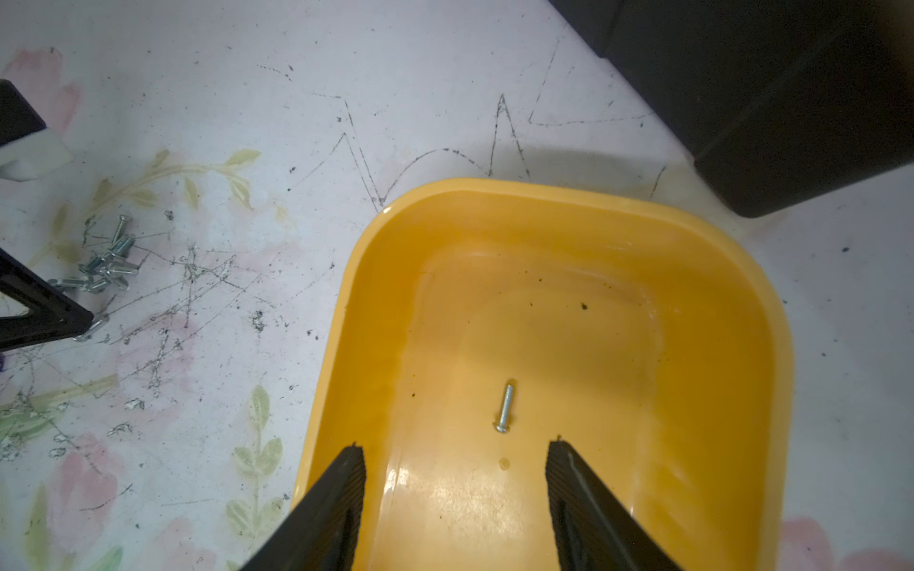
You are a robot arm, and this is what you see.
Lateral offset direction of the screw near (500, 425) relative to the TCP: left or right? Right, I think.
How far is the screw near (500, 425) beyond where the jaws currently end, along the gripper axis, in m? The screw near (500, 425) is 0.061 meters ahead.
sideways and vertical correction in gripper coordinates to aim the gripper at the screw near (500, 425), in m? You'd move 0.025 meters right and 0.056 meters down.
